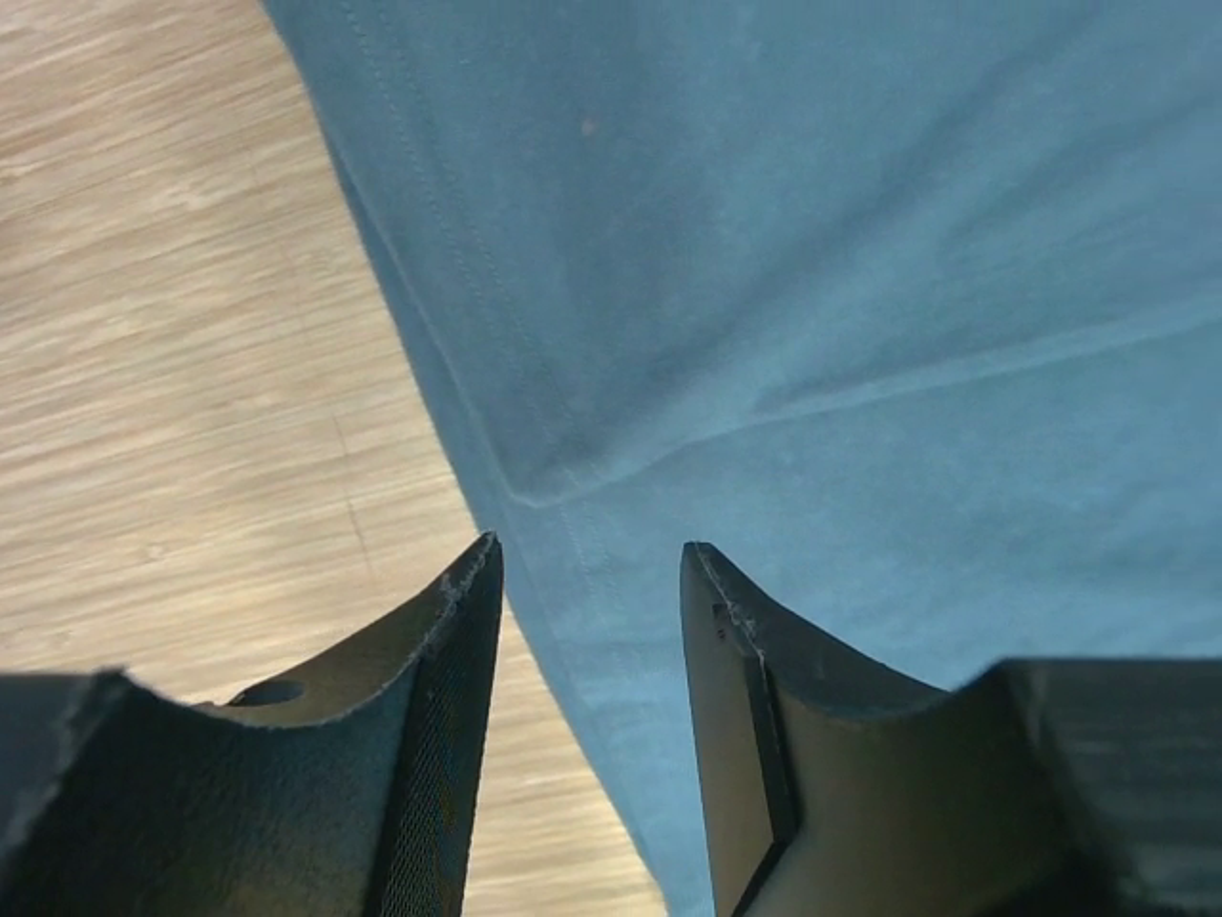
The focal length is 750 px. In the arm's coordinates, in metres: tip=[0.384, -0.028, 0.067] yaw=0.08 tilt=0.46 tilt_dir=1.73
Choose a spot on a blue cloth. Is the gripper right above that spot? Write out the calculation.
Blue cloth: pixel (833, 291)
Where the gripper would land: (605, 452)
Offset right in the image ≈ 0.054 m
Offset up in the image ≈ 0.043 m
Image right, in the arm's axes = (cos(yaw), sin(yaw)) = (cos(0.08), sin(0.08)) = (0.997, 0.080)
Image up, in the arm's axes = (-sin(yaw), cos(yaw)) = (-0.080, 0.997)
Move = offset right × image right + offset up × image up = 0.054 × (0.997, 0.080) + 0.043 × (-0.080, 0.997) = (0.050, 0.047) m
Target = tip + move = (0.384, -0.028) + (0.050, 0.047) = (0.434, 0.019) m
Length of the move = √(0.050² + 0.047²) = 0.069 m
Lined up (within 0.02 m)? 0.069 ≥ 0.02, so no
